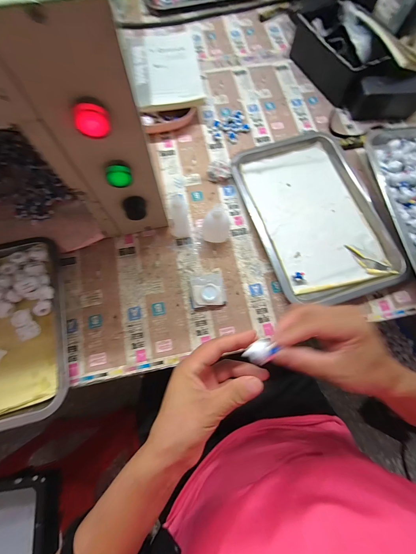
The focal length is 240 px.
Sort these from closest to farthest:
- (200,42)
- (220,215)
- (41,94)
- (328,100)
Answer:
(41,94) → (220,215) → (328,100) → (200,42)

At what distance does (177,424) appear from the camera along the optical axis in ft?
0.69

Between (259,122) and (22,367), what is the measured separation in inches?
23.50

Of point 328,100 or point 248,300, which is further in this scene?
point 328,100

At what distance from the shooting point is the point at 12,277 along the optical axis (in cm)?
35.3

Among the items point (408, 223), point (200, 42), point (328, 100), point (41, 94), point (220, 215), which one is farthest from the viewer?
point (200, 42)

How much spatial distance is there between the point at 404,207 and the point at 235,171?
28.5 cm

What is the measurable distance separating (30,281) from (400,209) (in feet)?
1.91

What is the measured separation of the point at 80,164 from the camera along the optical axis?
0.819ft

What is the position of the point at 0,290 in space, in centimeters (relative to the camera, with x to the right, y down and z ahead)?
(-29.9, 2.0, 34.3)

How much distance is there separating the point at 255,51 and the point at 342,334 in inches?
26.67

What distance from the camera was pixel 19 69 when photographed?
16.6cm

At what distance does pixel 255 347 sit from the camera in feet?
0.79

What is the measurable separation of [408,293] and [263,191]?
0.948 feet

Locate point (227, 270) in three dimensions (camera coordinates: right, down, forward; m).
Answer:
(0.032, -0.010, 0.387)

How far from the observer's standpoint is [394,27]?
53.2cm

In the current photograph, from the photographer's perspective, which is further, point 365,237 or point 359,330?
point 365,237

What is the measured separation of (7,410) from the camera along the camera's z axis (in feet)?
1.02

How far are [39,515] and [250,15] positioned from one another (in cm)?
116.0

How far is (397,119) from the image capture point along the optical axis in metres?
0.48

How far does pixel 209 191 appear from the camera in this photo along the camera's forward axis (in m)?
0.43

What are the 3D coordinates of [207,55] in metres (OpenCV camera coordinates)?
(-0.001, -0.512, 0.545)

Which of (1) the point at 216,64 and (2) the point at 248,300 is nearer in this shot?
(2) the point at 248,300
